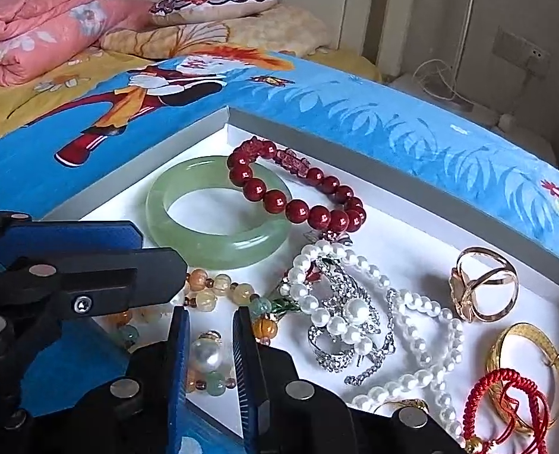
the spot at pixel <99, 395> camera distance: 6.8 cm
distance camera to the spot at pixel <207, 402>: 12.8 cm
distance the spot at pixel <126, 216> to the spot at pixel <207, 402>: 11.5 cm
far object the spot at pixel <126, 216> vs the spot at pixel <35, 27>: the spot at pixel <35, 27>
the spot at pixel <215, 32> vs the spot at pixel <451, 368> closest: the spot at pixel <451, 368>
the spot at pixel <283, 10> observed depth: 96.0 cm
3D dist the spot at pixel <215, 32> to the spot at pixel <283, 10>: 28.2 cm
